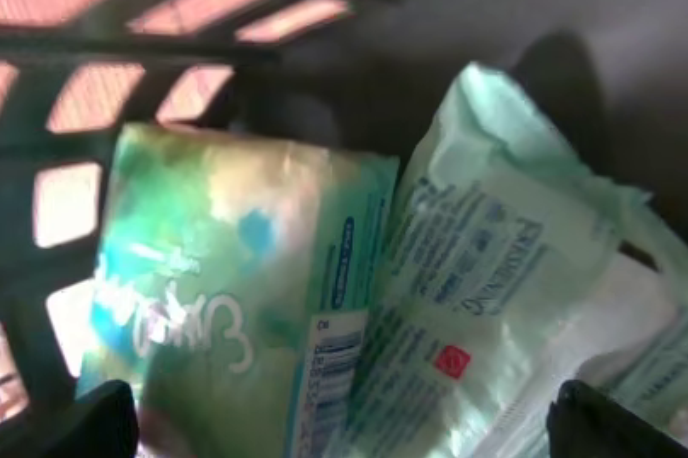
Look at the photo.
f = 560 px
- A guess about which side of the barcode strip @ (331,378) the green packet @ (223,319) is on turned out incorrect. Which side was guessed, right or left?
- right
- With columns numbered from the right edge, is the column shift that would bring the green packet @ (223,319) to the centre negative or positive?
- negative
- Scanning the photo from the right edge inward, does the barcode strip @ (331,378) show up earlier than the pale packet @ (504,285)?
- no
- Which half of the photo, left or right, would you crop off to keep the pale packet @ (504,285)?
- left
